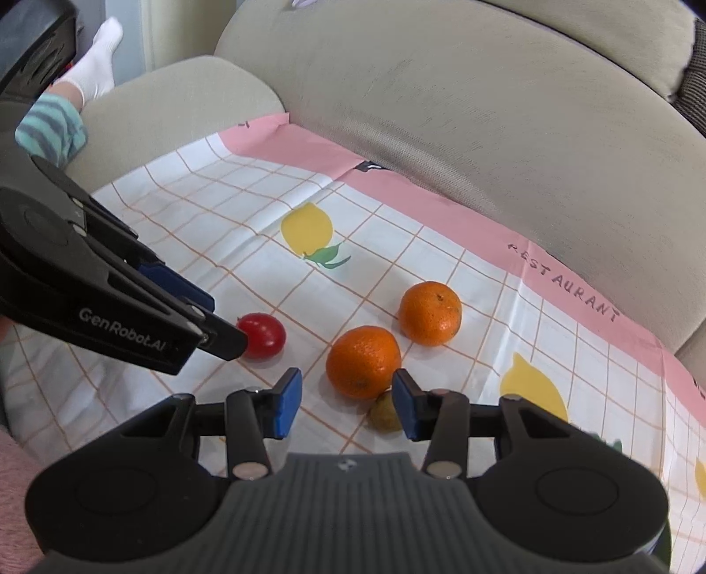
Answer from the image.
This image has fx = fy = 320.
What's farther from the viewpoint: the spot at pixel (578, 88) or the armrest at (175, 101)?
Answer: the armrest at (175, 101)
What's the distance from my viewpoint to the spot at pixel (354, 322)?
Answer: 9.6 inches
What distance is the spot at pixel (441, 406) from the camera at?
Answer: 3.6 inches
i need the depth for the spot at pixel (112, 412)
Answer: 6.8 inches
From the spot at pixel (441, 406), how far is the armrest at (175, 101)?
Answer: 20.4 inches
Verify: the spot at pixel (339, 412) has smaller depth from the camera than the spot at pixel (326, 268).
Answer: yes
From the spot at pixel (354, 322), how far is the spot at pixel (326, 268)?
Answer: 2.2 inches
